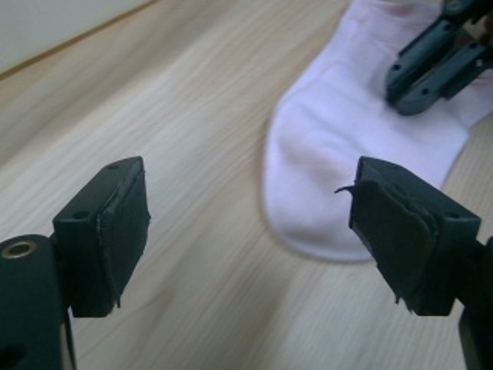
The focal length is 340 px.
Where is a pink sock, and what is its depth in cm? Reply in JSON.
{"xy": [336, 124], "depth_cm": 16.7}
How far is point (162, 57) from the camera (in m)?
0.181
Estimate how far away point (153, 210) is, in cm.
13.5
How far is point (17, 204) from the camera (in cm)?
12.8
